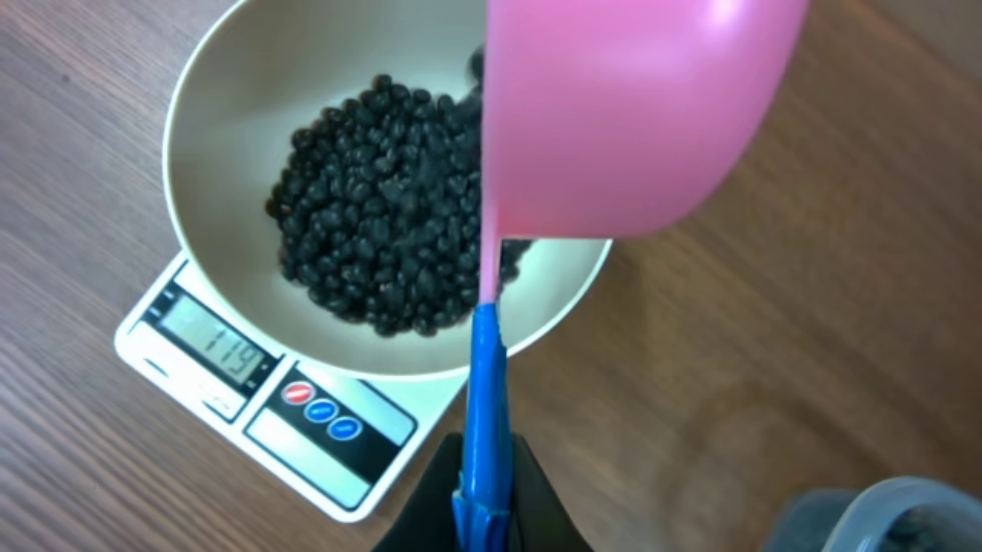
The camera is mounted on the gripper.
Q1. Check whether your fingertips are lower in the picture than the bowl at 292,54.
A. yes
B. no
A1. A

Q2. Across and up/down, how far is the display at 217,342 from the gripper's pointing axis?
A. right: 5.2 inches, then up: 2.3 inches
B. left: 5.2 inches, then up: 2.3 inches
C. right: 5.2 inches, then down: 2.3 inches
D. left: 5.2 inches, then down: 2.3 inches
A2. D

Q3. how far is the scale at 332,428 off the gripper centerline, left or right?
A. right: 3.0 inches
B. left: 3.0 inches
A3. B

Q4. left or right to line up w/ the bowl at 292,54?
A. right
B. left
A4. B

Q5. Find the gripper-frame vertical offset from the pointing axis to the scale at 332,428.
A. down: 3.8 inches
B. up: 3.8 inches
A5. A

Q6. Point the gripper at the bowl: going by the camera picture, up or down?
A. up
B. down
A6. A

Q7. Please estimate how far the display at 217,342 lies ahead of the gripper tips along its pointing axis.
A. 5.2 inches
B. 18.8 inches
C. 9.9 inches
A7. A

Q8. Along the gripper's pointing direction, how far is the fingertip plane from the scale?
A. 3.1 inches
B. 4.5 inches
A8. B

